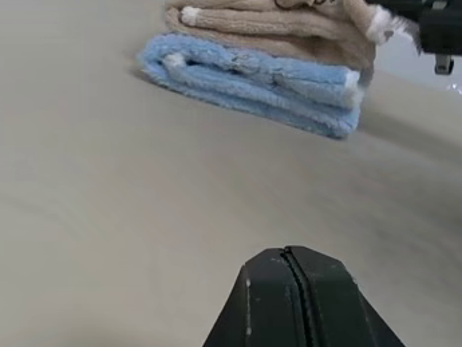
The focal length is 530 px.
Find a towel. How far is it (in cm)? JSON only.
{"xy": [280, 2], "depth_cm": 36.3}
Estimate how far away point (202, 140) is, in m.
0.317
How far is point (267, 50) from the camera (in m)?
0.375
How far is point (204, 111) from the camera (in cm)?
36.3
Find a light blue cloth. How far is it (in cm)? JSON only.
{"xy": [307, 95], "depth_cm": 36.9}
